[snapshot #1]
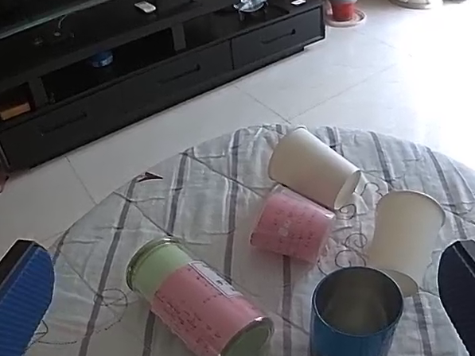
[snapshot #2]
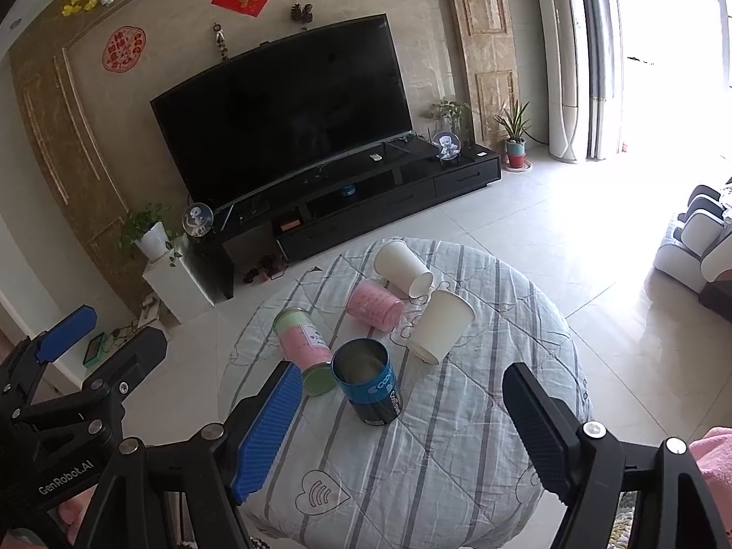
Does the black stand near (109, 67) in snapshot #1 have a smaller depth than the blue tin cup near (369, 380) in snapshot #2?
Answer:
No
